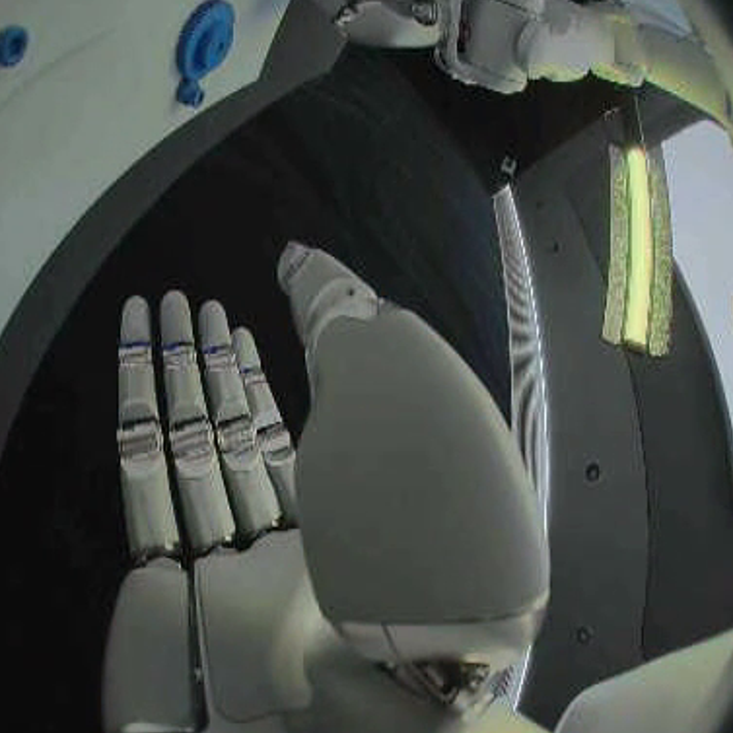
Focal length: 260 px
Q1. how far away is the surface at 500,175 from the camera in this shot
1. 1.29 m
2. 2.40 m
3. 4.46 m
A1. 2

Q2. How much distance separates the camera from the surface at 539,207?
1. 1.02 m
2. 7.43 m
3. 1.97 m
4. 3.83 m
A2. 3

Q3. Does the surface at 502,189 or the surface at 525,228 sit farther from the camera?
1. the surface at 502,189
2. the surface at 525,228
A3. 1

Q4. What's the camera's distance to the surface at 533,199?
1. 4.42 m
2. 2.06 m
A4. 2

